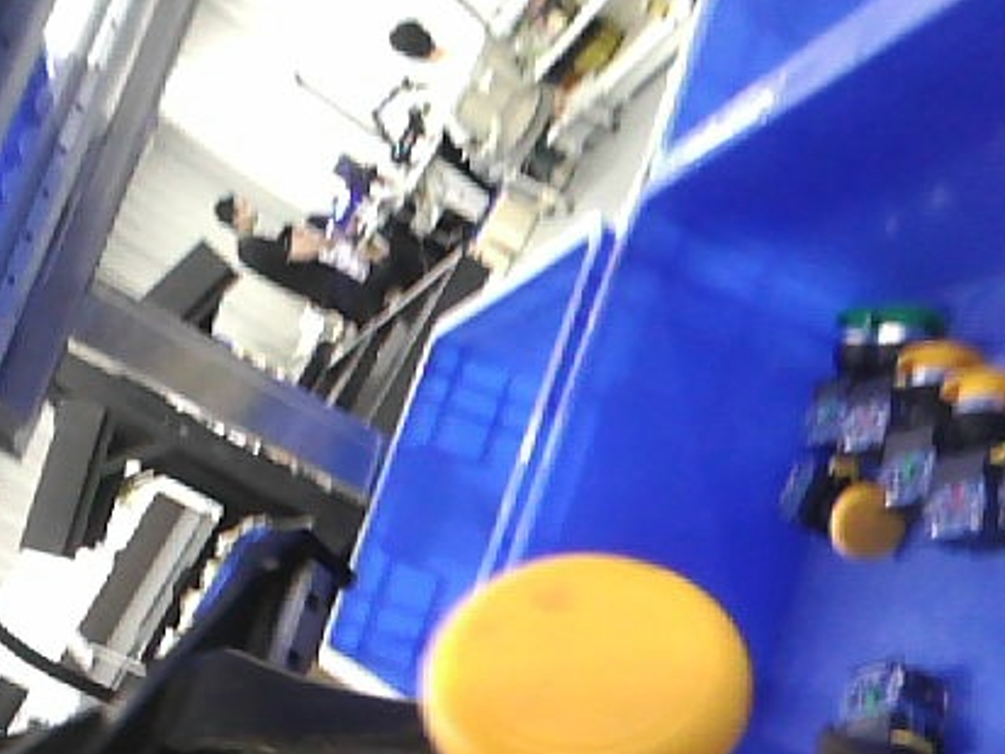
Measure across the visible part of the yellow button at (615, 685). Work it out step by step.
Physical size ≈ 3.9 cm
Endpoints: (422, 685), (750, 685)
Size in the image = 750 − 422 = 328 px
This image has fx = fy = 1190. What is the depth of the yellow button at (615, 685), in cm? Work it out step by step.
Depth = focal length × physical size ÷ size in the image = 1190 × 3.9 ÷ 328 = 14.1 cm
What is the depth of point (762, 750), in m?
0.624
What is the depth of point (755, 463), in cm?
64.1
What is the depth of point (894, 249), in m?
0.600
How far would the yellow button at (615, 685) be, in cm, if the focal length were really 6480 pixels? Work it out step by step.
Depth = focal length × physical size ÷ size in the image = 6480 × 3.9 ÷ 328 = 77.0 cm
